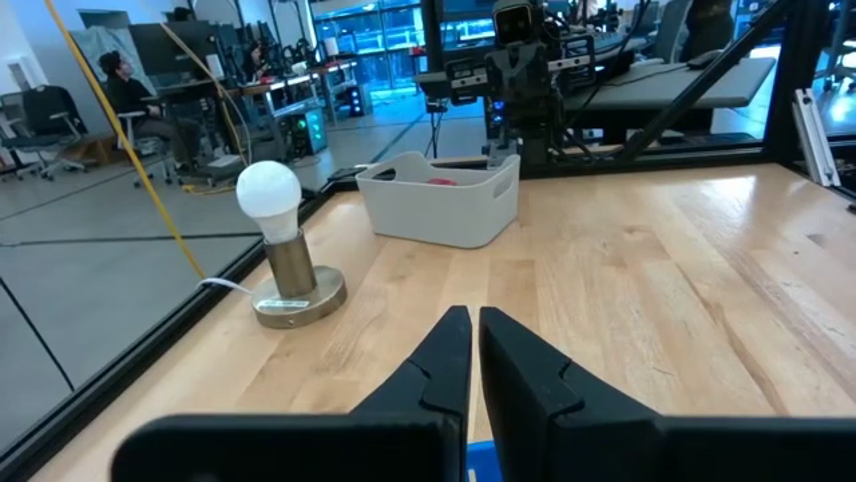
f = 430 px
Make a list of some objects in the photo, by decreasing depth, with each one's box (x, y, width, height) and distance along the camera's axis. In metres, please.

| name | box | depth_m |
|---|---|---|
| computer tower | [345, 84, 27, 32] | 4.764 |
| black office chair | [0, 86, 87, 95] | 4.525 |
| computer tower | [284, 107, 44, 51] | 4.219 |
| black computer monitor | [257, 21, 20, 25] | 4.214 |
| black computer monitor | [235, 24, 20, 22] | 4.103 |
| black computer monitor | [128, 21, 90, 54] | 3.387 |
| grey desk | [564, 59, 210, 84] | 0.908 |
| white plastic bin | [356, 153, 164, 95] | 0.544 |

